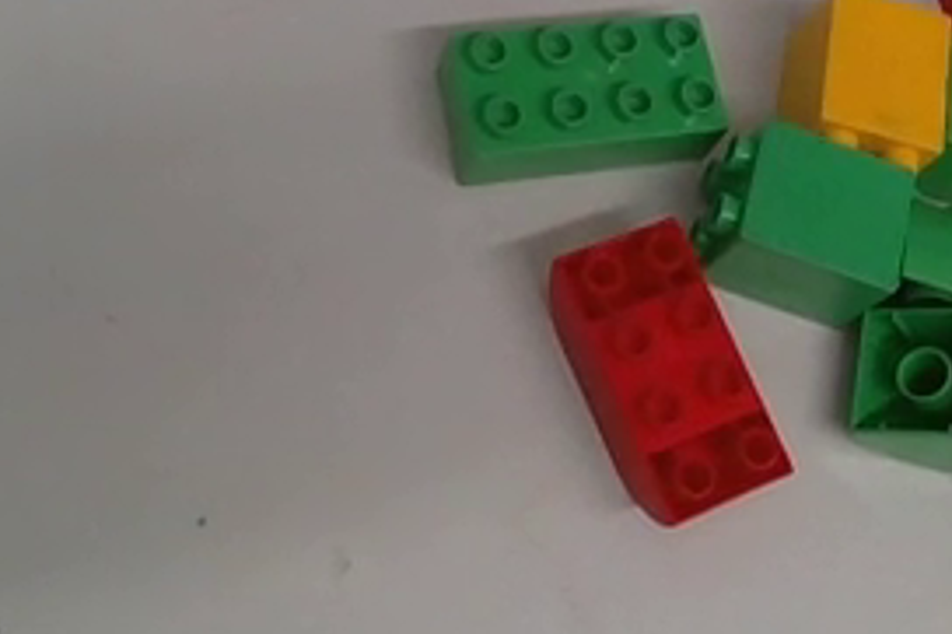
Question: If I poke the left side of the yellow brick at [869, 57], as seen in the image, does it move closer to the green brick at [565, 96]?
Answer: no

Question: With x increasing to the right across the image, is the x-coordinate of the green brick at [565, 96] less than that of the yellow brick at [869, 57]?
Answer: yes

